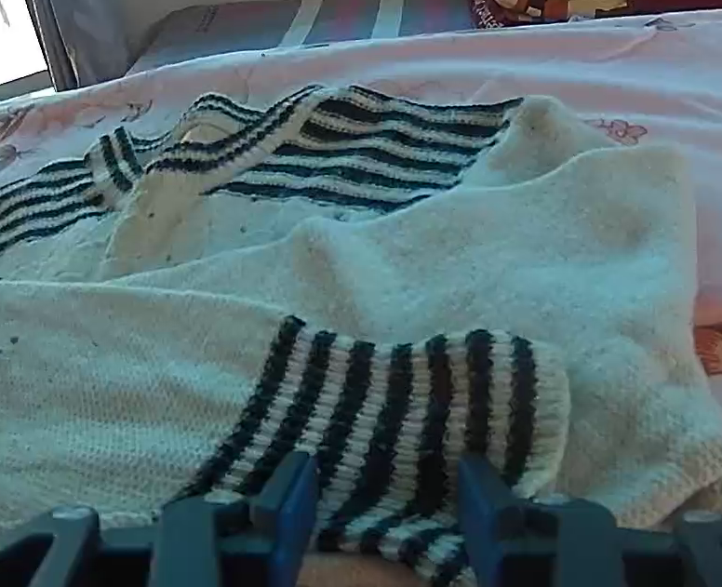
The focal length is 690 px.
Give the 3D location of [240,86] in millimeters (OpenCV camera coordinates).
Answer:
(-72, -123, 396)

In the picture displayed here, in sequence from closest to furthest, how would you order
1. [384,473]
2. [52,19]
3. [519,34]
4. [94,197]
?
[384,473] → [94,197] → [519,34] → [52,19]

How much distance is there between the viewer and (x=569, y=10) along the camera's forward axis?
1.076 m

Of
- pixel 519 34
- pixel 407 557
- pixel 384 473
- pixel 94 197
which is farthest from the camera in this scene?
pixel 519 34

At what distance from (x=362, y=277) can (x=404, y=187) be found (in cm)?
7.0

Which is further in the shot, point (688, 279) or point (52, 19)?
point (52, 19)

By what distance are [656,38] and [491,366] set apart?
0.940ft

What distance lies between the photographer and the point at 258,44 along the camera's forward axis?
1.439m

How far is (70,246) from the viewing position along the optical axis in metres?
0.284

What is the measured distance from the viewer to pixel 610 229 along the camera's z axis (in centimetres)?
22.0

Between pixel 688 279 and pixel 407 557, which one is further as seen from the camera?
pixel 688 279

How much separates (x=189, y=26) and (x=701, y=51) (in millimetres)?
1543

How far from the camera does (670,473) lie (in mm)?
149

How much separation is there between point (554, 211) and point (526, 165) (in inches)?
1.53

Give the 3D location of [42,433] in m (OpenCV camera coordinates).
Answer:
(-0.099, 0.042, 0.195)

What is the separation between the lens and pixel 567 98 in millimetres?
320

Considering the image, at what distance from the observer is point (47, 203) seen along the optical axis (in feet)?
1.062

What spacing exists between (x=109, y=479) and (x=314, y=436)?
0.191 ft

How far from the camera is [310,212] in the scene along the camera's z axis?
27.1 cm

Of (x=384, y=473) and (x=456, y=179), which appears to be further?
(x=456, y=179)

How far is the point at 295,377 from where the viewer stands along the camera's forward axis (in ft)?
0.628

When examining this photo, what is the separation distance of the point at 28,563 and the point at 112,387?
126 millimetres

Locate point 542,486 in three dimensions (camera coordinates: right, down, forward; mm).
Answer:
(41, 43, 148)
